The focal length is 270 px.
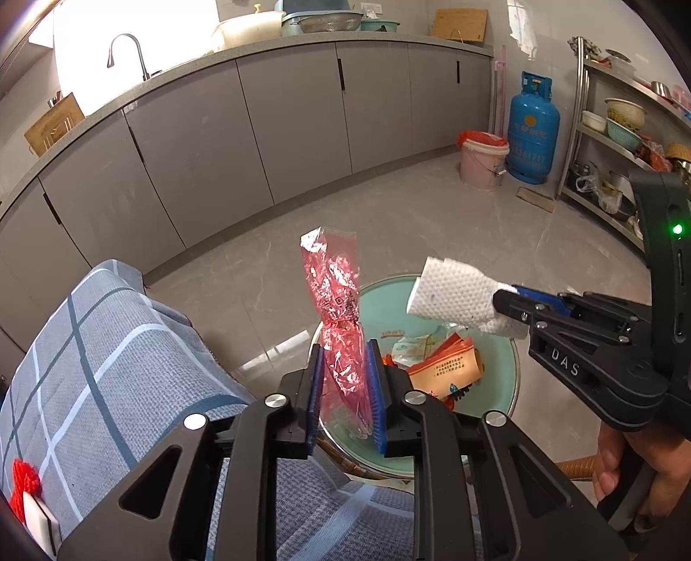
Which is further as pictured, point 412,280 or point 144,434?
point 412,280

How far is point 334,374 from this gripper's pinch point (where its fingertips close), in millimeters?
12

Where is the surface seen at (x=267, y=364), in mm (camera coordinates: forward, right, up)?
(702, -208, -225)

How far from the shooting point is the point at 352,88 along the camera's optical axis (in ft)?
3.041

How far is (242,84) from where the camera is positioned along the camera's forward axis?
2.312ft

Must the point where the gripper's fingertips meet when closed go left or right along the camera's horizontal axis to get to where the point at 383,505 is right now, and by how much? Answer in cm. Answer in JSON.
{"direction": "right", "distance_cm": 2.5}

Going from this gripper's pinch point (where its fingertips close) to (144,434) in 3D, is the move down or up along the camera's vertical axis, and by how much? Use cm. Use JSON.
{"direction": "down", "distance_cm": 6.5}

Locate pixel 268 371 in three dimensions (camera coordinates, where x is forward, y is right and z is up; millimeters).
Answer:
(687, -204, -242)

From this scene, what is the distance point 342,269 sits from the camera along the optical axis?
15.5cm

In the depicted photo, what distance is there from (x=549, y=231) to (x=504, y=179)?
48.4cm

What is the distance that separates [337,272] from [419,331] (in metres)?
0.261

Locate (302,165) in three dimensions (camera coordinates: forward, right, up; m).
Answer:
(1.063, -0.170, 0.510)

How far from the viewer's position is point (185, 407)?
13.3 cm

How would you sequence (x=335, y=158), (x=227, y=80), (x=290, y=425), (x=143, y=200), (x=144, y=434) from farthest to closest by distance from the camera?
(x=335, y=158)
(x=143, y=200)
(x=227, y=80)
(x=144, y=434)
(x=290, y=425)

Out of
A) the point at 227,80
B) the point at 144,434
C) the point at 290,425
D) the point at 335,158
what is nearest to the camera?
the point at 290,425

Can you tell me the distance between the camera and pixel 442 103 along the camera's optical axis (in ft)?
3.950

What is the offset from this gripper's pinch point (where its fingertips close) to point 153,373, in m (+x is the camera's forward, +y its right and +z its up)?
(0.021, -0.138, -0.031)

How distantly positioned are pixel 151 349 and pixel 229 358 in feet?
2.009

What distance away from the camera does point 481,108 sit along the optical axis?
1.372 meters

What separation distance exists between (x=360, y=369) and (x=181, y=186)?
1014mm

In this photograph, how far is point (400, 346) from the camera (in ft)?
1.263

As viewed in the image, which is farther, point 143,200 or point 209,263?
point 209,263

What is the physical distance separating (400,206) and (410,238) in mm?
228

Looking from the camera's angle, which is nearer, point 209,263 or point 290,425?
point 290,425

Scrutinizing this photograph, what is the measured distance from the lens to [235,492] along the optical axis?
0.040 m

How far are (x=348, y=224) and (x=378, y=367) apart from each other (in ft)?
3.350

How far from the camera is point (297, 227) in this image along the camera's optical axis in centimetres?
110.6
